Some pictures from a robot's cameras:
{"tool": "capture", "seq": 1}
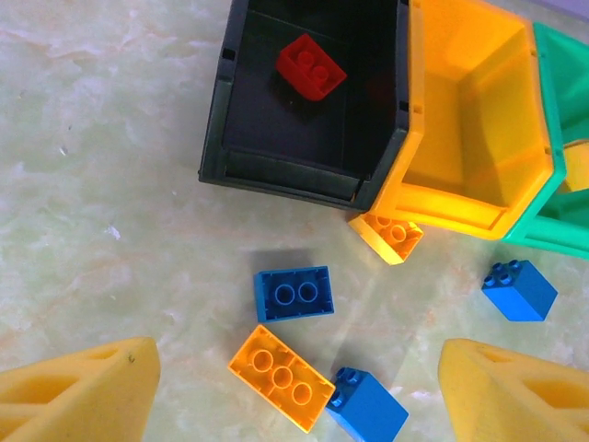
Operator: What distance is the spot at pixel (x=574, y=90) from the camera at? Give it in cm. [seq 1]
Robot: Maybe 35.8 centimeters.
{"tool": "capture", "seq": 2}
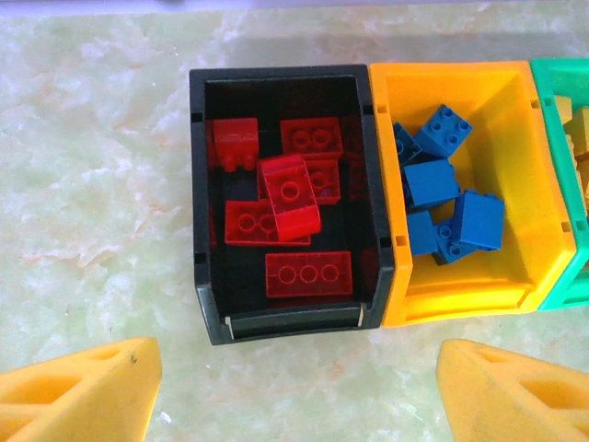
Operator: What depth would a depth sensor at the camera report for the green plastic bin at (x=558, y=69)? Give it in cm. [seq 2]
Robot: I'd say 25.9 centimeters.
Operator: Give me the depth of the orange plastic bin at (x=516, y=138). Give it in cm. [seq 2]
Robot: It's about 26.3 centimeters away.
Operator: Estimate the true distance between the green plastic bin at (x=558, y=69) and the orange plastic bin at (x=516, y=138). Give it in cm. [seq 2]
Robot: Just about 5.6 centimeters.
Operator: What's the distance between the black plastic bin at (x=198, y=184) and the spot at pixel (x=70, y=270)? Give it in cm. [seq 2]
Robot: approx 14.3 centimeters
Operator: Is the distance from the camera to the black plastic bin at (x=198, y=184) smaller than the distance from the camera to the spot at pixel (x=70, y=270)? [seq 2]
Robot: Yes.
